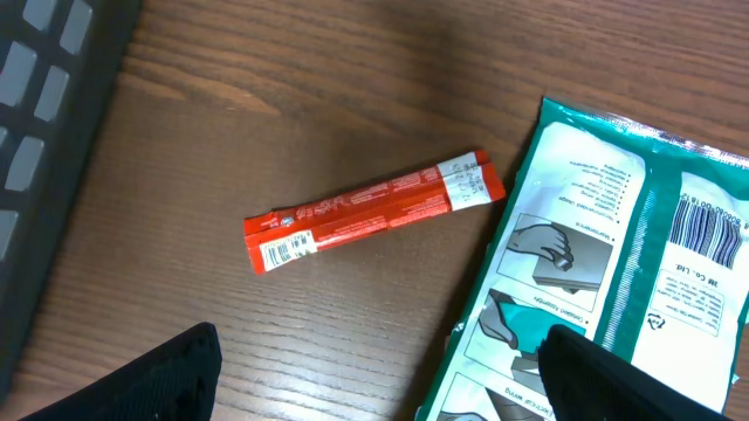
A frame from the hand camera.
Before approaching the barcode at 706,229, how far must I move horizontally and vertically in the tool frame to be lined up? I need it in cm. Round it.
right 18 cm, down 3 cm
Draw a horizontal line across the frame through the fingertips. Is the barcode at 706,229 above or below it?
above
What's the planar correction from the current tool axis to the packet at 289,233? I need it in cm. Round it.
left 5 cm, down 4 cm
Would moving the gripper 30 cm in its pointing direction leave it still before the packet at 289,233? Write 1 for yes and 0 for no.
0
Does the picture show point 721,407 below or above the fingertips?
below
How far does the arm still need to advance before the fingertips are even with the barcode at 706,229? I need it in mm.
about 107 mm
